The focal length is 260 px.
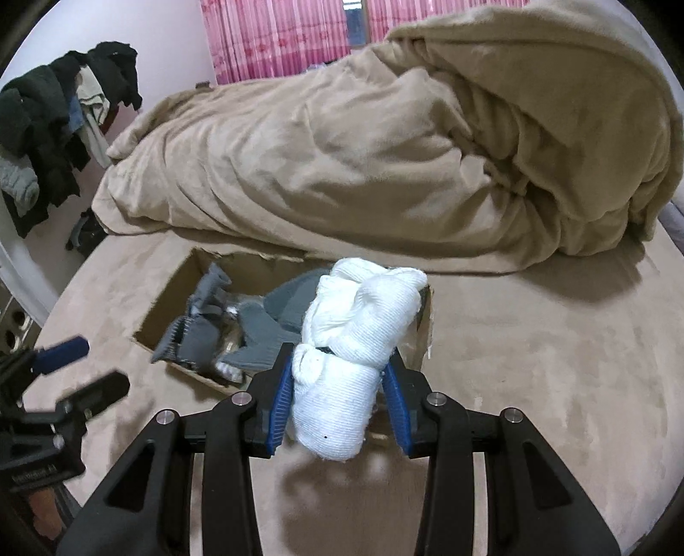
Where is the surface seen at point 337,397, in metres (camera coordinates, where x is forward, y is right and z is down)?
(0.088, 0.000, 0.042)

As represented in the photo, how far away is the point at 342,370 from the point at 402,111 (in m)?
0.246

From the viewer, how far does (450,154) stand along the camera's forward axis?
0.783 feet

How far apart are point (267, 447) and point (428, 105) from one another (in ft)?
0.951

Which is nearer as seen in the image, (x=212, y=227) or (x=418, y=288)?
(x=418, y=288)

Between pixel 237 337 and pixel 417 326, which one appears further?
pixel 237 337

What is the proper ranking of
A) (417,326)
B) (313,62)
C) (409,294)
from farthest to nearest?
(313,62), (417,326), (409,294)

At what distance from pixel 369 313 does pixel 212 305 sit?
6.82 inches

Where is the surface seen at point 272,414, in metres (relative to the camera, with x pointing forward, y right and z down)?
(0.072, -0.020, 0.041)

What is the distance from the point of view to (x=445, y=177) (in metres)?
0.233

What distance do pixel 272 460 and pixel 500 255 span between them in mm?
337

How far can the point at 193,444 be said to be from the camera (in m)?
0.061

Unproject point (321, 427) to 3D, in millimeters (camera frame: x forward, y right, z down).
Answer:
(84, -6, 53)

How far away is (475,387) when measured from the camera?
0.201 meters

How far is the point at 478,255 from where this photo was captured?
29.4 centimetres

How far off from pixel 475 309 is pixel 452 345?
0.056 meters

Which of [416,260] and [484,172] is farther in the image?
[416,260]

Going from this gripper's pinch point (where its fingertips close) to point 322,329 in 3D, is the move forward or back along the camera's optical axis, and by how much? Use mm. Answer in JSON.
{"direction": "back", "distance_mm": 22}

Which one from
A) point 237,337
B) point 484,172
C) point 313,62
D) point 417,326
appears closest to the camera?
point 417,326

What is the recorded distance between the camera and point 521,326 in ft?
0.773

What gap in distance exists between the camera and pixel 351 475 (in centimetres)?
16.2

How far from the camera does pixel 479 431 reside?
0.201 ft

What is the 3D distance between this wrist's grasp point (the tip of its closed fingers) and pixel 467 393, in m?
0.149

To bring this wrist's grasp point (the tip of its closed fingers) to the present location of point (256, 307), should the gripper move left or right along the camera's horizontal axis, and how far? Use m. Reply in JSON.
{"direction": "left", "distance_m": 0.074}

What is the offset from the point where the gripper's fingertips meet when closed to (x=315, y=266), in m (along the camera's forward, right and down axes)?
(0.098, -0.020, -0.048)

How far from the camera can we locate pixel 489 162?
9.63 inches
